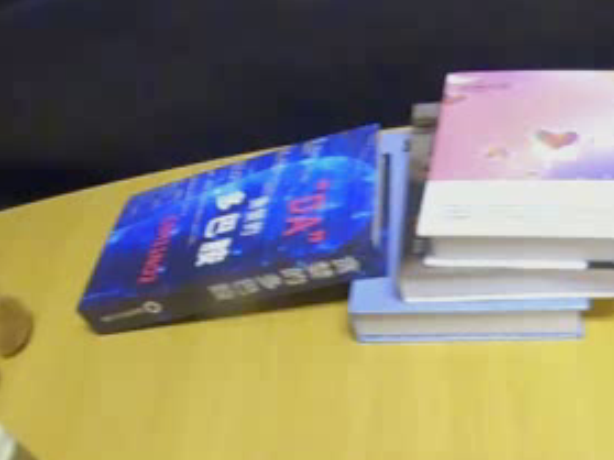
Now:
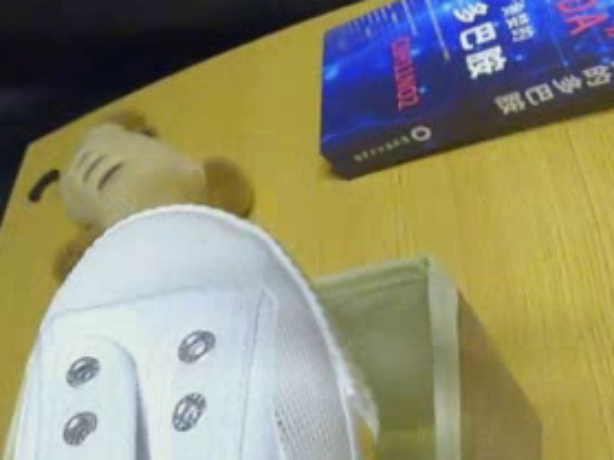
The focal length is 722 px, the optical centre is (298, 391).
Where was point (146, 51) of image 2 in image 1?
[10, 176]
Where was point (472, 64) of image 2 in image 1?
[202, 253]
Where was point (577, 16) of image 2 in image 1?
[298, 217]
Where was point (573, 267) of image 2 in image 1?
[219, 441]
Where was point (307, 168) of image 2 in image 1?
[73, 319]
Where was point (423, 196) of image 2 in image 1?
[142, 365]
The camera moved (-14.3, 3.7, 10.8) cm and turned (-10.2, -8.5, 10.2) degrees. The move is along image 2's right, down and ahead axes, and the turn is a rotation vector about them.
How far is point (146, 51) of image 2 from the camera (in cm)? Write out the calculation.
In image 1: (10, 176)
Lens distortion: too large to triangulate
Depth by eye ≈ 72.5 cm
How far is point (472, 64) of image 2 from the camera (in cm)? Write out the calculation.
In image 1: (202, 253)
Lens distortion: too large to triangulate
Depth by eye ≈ 43.2 cm
